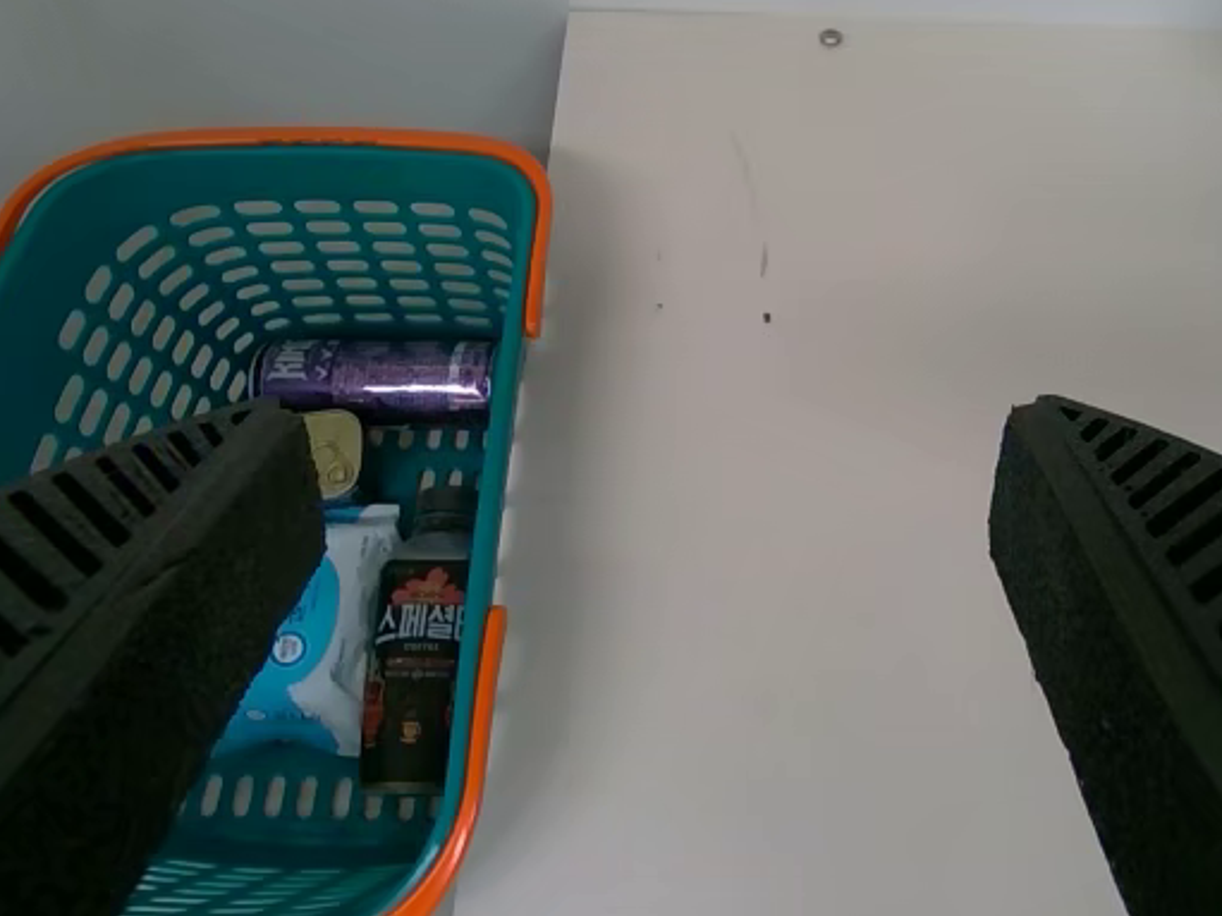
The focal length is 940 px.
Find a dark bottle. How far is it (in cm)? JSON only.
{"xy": [417, 656], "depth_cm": 49.0}
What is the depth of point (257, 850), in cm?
50.0
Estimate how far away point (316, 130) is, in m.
0.506
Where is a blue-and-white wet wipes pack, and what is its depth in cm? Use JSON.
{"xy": [319, 656], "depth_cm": 50.2}
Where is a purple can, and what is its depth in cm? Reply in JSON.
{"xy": [379, 376], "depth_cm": 57.8}
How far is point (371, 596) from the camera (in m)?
0.533
